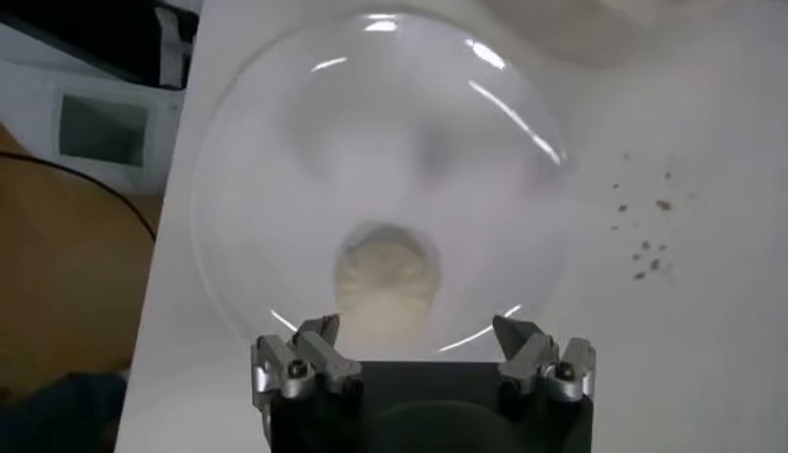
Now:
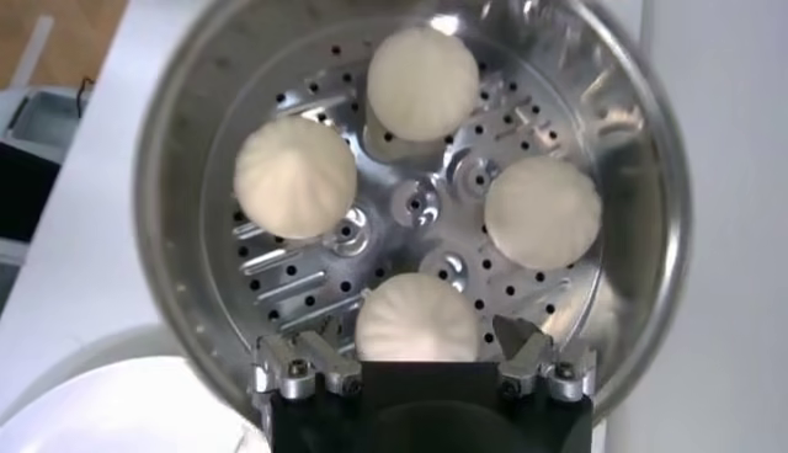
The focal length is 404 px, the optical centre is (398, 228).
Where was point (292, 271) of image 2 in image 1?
out of view
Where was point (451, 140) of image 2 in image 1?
out of view
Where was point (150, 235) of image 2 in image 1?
out of view
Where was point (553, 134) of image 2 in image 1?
out of view
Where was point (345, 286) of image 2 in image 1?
out of view
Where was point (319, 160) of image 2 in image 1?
out of view
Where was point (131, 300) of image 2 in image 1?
out of view
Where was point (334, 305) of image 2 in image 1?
out of view
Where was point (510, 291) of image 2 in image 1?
out of view
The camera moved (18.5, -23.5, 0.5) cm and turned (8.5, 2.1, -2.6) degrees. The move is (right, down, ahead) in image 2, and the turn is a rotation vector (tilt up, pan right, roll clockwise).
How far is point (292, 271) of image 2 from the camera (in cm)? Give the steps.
In image 1: out of view, so can't triangulate
Depth: about 26.5 cm
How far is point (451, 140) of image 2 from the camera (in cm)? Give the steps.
In image 1: out of view, so can't triangulate
Depth: about 29.0 cm
